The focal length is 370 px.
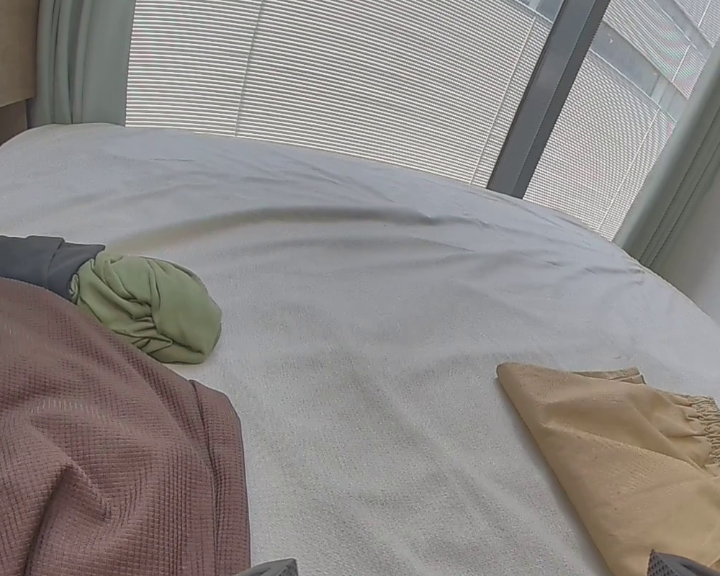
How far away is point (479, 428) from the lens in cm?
27.0

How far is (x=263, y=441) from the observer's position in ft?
0.756

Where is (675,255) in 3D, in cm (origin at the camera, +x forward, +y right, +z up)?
(158.6, 166.5, 27.2)

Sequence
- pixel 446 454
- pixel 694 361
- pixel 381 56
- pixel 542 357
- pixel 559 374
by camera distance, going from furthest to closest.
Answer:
pixel 381 56 > pixel 694 361 > pixel 542 357 > pixel 559 374 > pixel 446 454

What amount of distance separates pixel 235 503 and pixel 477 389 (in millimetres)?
219

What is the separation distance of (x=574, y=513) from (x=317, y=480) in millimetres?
185

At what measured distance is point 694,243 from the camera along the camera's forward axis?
1490 millimetres

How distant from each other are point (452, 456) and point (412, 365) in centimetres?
10.0

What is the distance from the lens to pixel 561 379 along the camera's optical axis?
11.97 inches

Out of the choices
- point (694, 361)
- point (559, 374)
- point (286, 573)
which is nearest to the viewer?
point (286, 573)

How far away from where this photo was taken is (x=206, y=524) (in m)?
0.167

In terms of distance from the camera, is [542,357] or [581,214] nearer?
[542,357]

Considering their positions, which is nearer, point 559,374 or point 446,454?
point 446,454

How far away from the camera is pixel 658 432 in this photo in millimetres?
245

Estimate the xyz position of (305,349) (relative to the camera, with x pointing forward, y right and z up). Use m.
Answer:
(0.316, -0.046, -0.050)

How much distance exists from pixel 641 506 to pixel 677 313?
82.1cm

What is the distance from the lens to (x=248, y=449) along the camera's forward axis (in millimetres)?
223

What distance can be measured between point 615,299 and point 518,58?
3.645 ft

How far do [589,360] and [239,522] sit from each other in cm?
41.5

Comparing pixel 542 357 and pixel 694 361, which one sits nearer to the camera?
pixel 542 357

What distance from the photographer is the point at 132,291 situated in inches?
10.83

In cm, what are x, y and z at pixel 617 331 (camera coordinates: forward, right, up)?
(49.4, 40.0, -5.4)

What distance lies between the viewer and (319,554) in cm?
16.8
